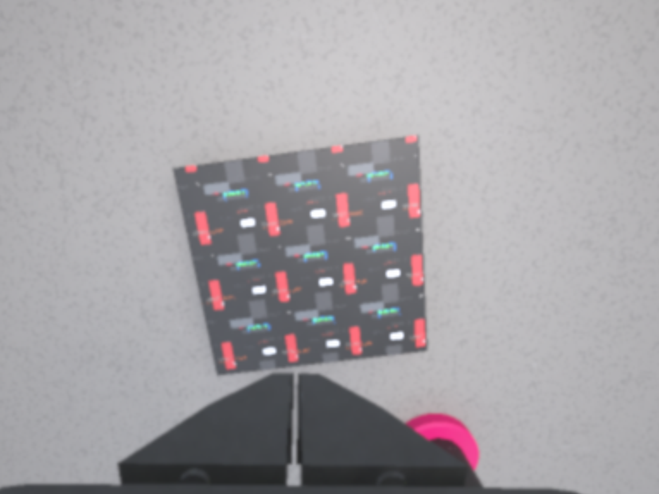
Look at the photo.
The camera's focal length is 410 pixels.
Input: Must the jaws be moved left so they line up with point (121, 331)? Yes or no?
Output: Yes
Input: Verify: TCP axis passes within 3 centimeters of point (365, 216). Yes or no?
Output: No
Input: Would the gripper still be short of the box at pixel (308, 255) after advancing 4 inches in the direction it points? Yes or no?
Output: Yes
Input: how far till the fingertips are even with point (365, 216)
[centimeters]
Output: Roughly 23.6 centimeters
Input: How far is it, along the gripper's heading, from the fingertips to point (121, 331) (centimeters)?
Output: Roughly 26.2 centimeters
